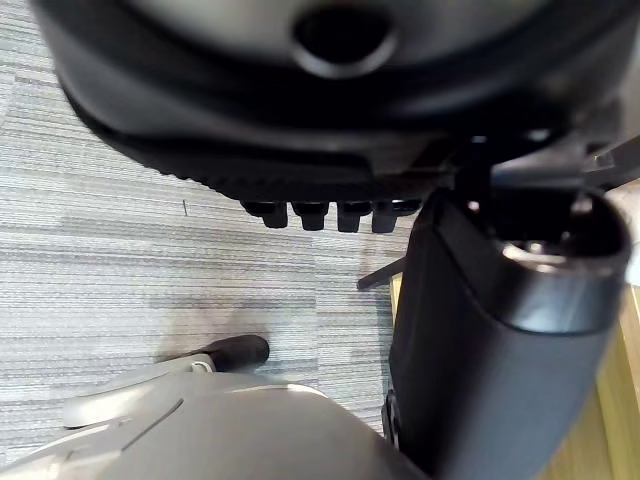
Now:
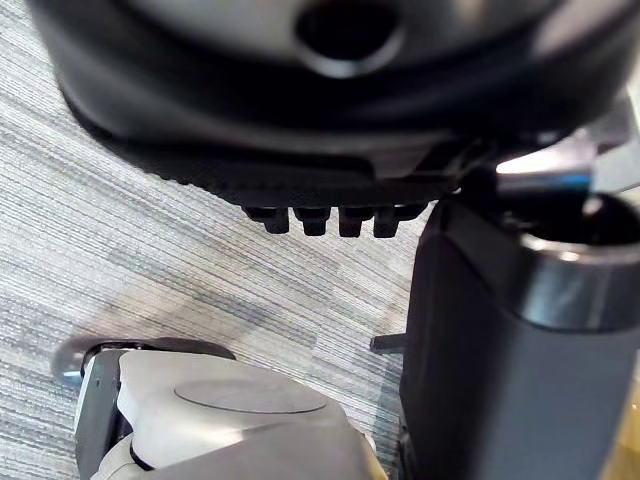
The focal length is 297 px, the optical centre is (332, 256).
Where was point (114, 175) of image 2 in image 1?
[121, 249]
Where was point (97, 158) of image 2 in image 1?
[104, 242]
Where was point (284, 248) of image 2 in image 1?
[264, 246]
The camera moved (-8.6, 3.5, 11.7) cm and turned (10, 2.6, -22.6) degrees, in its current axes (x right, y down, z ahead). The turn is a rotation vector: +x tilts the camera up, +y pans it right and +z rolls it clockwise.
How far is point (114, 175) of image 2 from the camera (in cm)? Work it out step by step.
Same point in image 1: (121, 249)
Lens distortion: small
Without the rotation = (121, 249) rotated by (-10, -2.6, 22.6) degrees = (113, 215)
Parallax in y = 215 - 175 = 40 px
Pixels from centre = 215 - 256 = -41 px
Depth = (focal length * move down - pixels from centre * move ahead) / parallax = (297 * 3.5 - (-41) * 11.7) / 40 = (1039.5 - (-479.7)) / 40 = 1519.2 / 40 = 38.0 cm
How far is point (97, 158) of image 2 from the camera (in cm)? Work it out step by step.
Same point in image 1: (104, 242)
Lens distortion: small
Without the rotation = (104, 242) rotated by (-10, -2.6, 22.6) degrees = (100, 202)
Parallax in y = 202 - 158 = 44 px
Pixels from centre = 202 - 256 = -54 px
Depth = (focal length * move down - pixels from centre * move ahead) / parallax = (297 * 3.5 - (-54) * 11.7) / 44 = (1039.5 - (-631.8)) / 44 = 1671.3 / 44 = 38.0 cm
